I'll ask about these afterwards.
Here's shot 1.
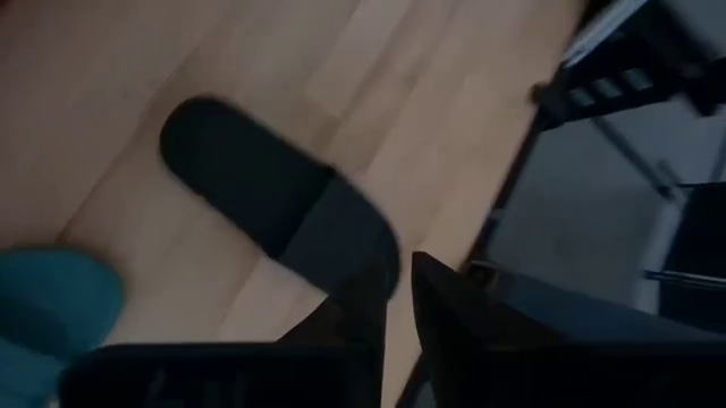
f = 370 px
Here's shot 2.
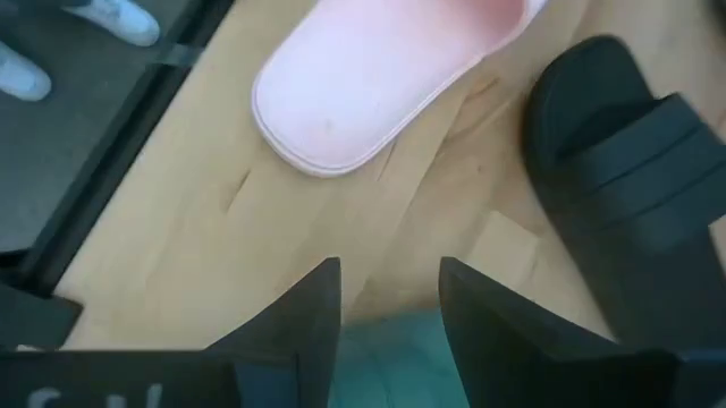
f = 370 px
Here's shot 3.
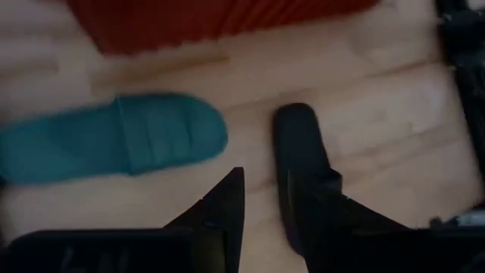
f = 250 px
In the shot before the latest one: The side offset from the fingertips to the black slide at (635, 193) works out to 14.1 cm to the right.
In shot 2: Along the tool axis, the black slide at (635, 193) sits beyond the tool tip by 9.5 cm.
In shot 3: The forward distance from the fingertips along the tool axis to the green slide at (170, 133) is 18.8 cm.
